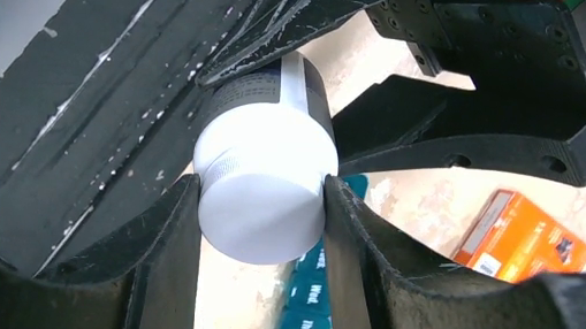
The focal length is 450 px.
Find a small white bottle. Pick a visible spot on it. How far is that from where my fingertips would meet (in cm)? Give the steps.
Where the fingertips would meet: pixel (263, 185), depth ≈ 14.9 cm
Small white bottle: pixel (265, 147), depth ≈ 13.7 cm
Forward = object depth - fingertip depth = 13.7 - 14.9 = -1.2 cm
Right of the fingertips ≈ 0.1 cm
Down from the fingertips ≈ -1.3 cm
Total distance = √(forward² + right² + down²) = √((-1.2)² + 0.1² + (-1.3)²) = 1.8 cm
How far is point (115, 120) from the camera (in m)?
0.35
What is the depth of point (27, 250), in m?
0.34
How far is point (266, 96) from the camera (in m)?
0.15
